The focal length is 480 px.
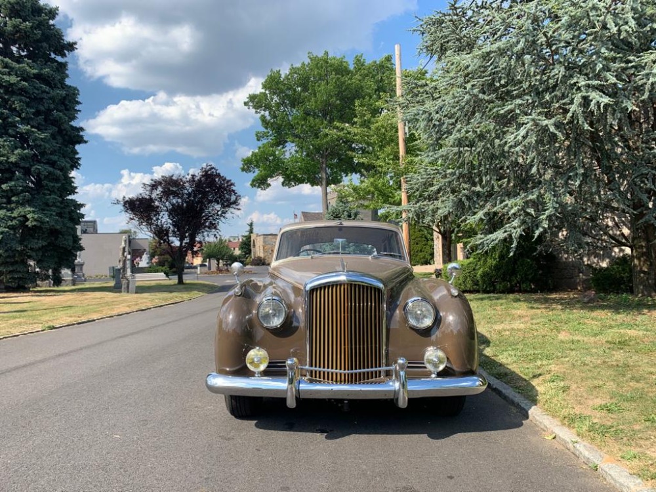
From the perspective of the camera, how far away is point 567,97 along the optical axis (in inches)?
312

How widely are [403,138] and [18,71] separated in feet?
58.2

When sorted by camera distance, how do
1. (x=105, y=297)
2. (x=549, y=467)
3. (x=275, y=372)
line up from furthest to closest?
(x=105, y=297), (x=275, y=372), (x=549, y=467)

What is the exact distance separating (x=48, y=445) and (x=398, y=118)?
36.4 feet

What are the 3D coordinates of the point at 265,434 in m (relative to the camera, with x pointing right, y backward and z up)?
(-0.52, -3.97, -1.56)

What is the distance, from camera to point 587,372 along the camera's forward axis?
519cm

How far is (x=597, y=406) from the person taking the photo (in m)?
4.14

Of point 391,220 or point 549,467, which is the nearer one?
point 549,467

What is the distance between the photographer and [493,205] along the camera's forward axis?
1034 cm

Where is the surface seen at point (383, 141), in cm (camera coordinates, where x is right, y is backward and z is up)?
(232, -2011, 437)

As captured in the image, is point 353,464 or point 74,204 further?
point 74,204

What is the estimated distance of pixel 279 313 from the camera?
4.03 m

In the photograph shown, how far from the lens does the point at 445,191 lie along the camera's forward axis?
12555 millimetres

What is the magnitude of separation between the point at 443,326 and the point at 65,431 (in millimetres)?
3303

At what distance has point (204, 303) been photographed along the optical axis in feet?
56.8

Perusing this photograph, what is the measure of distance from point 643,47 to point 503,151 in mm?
2757

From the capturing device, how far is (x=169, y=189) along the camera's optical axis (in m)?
27.1

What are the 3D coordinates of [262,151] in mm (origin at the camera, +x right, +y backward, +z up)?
(-4796, -35375, 6965)

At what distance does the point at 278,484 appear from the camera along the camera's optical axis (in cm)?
308

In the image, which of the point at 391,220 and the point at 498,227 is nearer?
the point at 498,227

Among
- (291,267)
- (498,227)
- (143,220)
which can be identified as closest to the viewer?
(291,267)

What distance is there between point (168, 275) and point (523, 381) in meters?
43.8

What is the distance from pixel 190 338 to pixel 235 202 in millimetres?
20129
